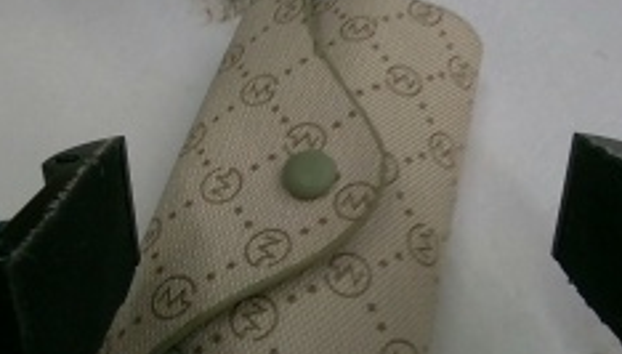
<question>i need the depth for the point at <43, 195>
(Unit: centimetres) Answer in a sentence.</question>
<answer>Along the camera's viewing axis, the point at <43, 195> is 8.2 cm out.</answer>
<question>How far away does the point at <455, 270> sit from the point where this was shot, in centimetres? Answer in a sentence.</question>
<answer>Relative to the camera, the point at <455, 270> sits at a depth of 13.4 cm.</answer>
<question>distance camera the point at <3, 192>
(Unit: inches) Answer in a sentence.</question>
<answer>In this image, the depth of the point at <3, 192> is roughly 5.9 in.</answer>
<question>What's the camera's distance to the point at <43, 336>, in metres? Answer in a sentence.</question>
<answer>In this image, the depth of the point at <43, 336> is roughly 0.073 m.</answer>
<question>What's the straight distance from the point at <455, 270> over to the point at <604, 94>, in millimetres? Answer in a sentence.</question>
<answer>As the crow flies, the point at <455, 270> to the point at <604, 94> is 71 mm.</answer>
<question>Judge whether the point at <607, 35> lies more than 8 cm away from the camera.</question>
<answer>Yes.</answer>
